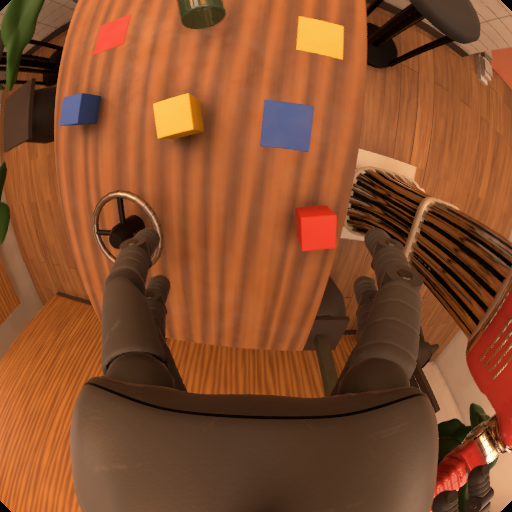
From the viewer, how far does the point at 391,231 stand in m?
0.661

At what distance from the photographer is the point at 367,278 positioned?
0.135m

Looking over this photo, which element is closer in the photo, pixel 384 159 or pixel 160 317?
pixel 160 317

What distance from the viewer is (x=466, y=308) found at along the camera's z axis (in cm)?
31.4

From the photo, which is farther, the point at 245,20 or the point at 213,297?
the point at 213,297

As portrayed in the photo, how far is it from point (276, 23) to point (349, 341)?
5.958 feet

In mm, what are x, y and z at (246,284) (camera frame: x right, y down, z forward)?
(-19, 56, 413)

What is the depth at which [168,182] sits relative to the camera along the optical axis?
1.047ft

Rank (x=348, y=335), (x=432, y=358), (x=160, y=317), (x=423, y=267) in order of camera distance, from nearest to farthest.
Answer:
(x=160, y=317), (x=423, y=267), (x=348, y=335), (x=432, y=358)

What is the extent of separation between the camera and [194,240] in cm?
37.0

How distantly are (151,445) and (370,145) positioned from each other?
4.244ft

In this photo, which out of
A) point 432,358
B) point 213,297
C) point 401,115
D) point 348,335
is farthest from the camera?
point 432,358

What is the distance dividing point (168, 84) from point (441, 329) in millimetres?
2940

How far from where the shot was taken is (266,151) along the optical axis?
11.62 inches

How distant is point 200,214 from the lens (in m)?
0.346

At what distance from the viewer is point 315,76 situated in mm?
232

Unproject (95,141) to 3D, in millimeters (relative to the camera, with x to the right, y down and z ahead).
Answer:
(-296, -211, 274)

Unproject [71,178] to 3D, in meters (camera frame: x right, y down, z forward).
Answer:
(-0.382, -0.161, 0.304)

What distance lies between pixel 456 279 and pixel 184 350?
1505 mm

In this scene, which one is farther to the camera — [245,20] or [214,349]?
[214,349]

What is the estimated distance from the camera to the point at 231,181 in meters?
0.319

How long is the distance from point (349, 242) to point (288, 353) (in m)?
0.862

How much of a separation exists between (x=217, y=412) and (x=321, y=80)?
0.371m
